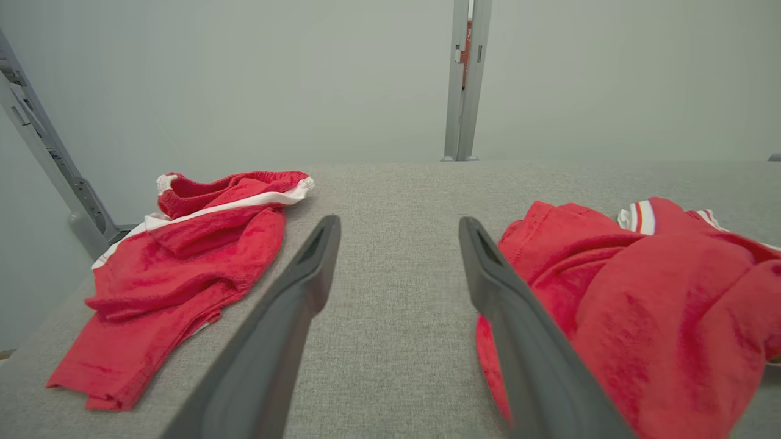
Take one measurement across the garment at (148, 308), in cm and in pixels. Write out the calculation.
Real span: about 24.3 cm
Endpoints: (85, 392), (252, 171)
Span in pixels = sqrt((252 - 85)^2 + (392 - 171)^2) = 277 px
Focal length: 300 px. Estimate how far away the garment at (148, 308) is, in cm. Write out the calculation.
Distance from the camera = focal length * real span / span in pixels = 300 * 24.3 / 277 = 26.3 cm
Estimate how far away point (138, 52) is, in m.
0.611
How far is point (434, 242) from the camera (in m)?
0.278
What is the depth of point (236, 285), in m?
0.228
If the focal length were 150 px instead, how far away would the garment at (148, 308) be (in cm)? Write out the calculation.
Distance from the camera = focal length * real span / span in pixels = 150 * 24.3 / 277 = 13.2 cm
